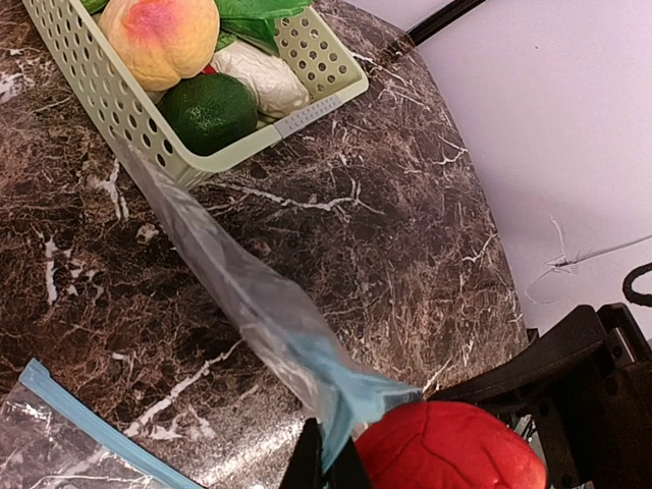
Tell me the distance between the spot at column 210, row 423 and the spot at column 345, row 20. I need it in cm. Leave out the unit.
56.9

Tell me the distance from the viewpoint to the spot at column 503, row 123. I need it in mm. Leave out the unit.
629

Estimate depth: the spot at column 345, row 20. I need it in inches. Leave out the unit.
19.1

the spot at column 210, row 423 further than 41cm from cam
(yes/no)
no

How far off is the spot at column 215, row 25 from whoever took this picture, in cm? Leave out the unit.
17.2

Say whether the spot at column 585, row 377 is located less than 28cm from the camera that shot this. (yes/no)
yes

